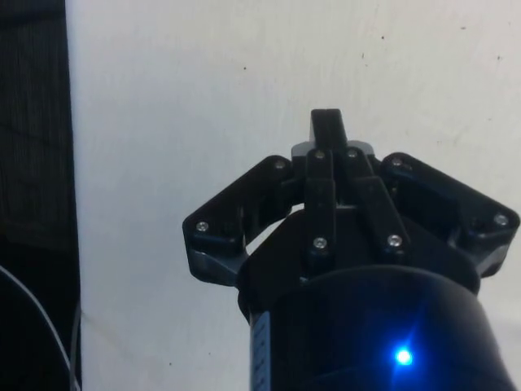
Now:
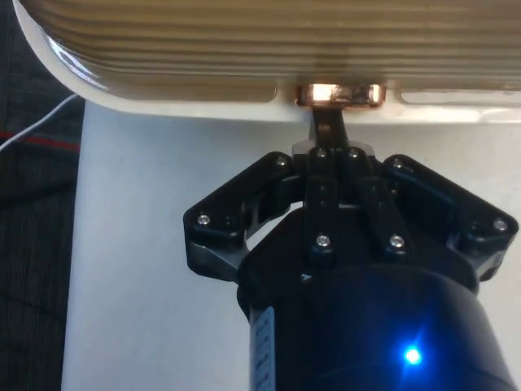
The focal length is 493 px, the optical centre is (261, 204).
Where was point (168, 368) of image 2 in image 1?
[161, 147]
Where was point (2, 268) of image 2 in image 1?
[1, 109]
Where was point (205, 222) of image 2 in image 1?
moved
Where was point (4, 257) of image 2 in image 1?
[2, 99]
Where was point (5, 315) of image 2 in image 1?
[12, 154]
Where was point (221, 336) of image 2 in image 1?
[203, 118]
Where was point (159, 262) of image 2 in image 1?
[145, 53]
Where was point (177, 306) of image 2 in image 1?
[163, 93]
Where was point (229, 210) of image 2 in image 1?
moved
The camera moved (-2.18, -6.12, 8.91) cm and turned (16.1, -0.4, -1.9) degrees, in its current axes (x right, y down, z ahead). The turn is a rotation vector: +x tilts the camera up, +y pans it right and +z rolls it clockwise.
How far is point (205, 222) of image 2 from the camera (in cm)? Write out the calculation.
In image 1: it moved, so can't triangulate
Depth ≈ 16.4 cm
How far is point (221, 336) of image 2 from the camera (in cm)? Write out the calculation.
In image 1: (203, 118)
Lens distortion: small
With the camera's turn undone = (203, 118) rotated by (-16.1, 0.4, 1.9) degrees = (208, 256)
Shift in y = 256 - 336 = -80 px
Pixels from centre = 256 - 204 = 52 px
Depth = (focal length * move down - pixels from centre * move ahead) / shift = (493 * (-6.12) - 52 * 8.91) / (-80) = (-3017.16 - 463.32) / (-80) = -3480.48 / (-80) = 43.5 cm
